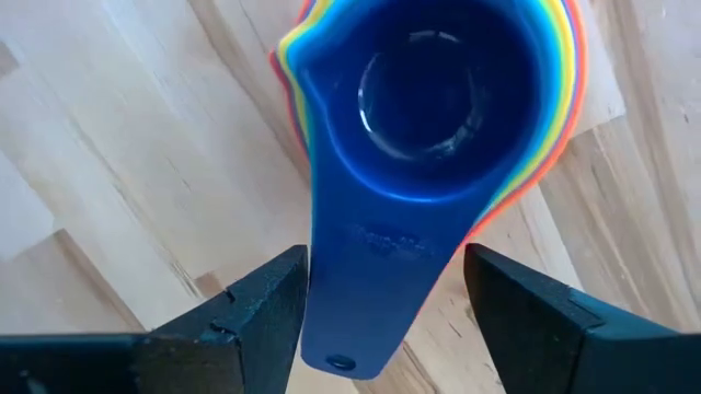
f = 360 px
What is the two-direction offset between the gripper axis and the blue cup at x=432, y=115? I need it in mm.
right 11 mm, then up 42 mm

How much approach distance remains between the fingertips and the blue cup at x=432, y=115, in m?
~0.009 m

